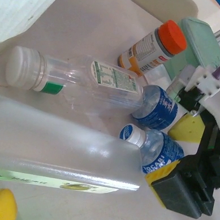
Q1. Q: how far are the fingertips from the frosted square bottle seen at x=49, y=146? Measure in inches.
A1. 4.2

